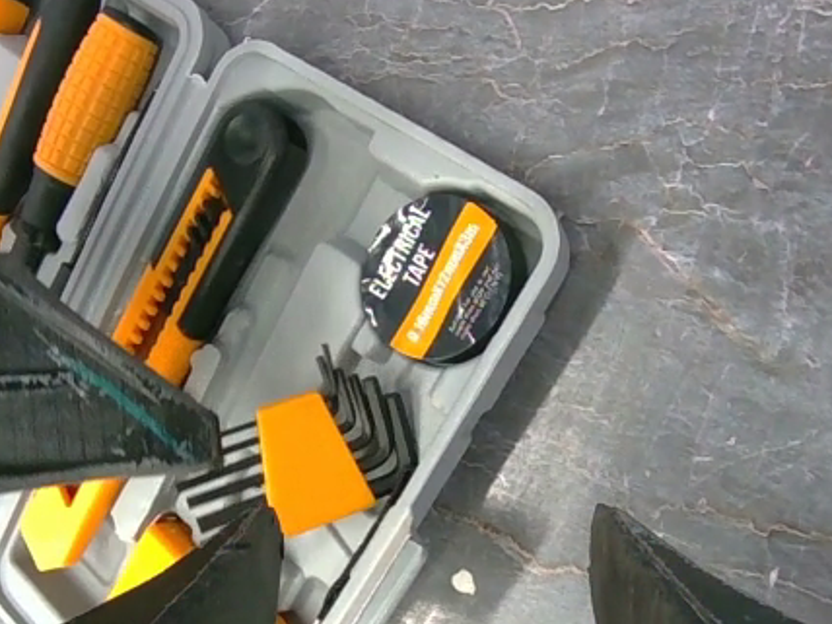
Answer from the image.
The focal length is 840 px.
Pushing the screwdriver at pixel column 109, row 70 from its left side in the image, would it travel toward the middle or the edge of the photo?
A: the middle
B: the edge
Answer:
A
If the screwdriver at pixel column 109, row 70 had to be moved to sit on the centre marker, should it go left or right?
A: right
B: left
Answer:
A
